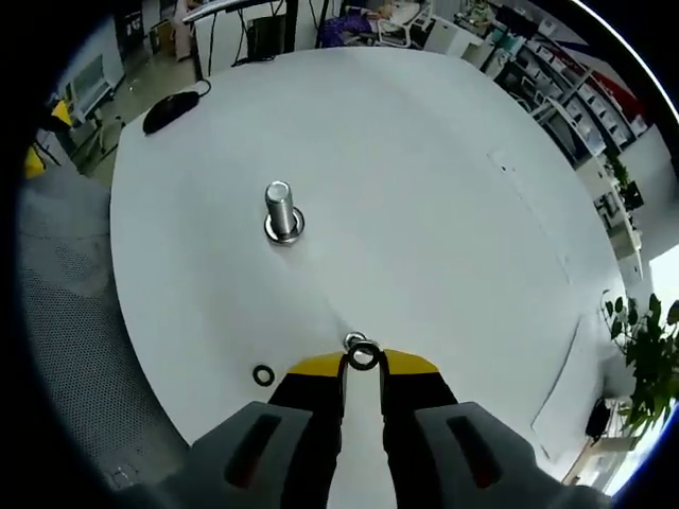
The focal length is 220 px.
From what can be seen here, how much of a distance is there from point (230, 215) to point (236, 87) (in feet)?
0.917

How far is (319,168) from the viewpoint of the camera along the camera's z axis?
0.237 meters

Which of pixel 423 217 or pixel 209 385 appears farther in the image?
pixel 423 217

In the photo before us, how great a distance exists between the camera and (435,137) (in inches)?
11.90

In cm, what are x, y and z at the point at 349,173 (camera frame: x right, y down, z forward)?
(-0.4, -9.1, 24.2)

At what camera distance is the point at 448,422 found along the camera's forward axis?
0.048 meters

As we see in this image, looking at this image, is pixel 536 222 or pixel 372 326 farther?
pixel 536 222

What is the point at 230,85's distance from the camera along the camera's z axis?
274 millimetres

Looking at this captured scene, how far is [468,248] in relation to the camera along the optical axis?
9.51 inches

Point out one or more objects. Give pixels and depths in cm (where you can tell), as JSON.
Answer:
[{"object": "small silver metal ring washer", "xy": [363, 357]}, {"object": "round white table", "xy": [447, 212], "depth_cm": 25.2}, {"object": "thick bolt", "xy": [281, 210], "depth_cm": 15.3}]

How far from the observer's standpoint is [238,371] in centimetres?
15.5

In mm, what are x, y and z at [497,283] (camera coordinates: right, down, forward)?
(177, 36, 235)

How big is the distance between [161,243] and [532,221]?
0.529 metres

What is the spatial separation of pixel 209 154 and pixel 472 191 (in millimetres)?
356

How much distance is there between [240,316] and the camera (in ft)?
0.563

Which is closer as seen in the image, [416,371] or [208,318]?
[416,371]

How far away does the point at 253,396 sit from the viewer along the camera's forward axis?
0.494 ft

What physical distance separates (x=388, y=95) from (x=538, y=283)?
39.9 centimetres
